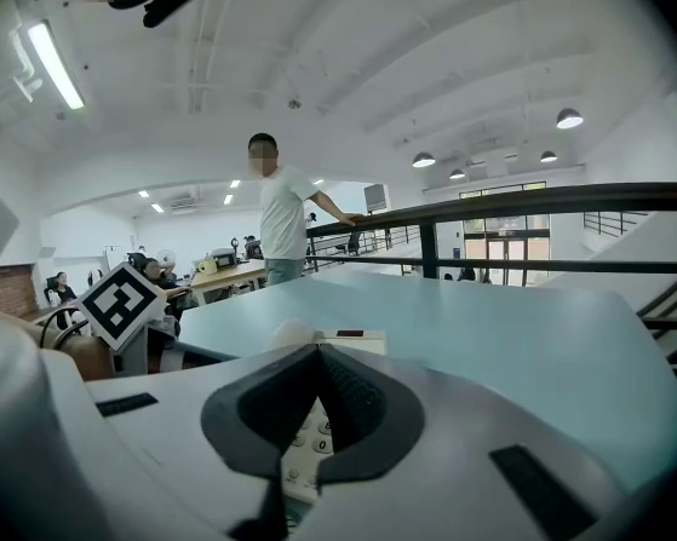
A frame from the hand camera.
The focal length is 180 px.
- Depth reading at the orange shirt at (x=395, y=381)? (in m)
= Can't see any orange shirt.
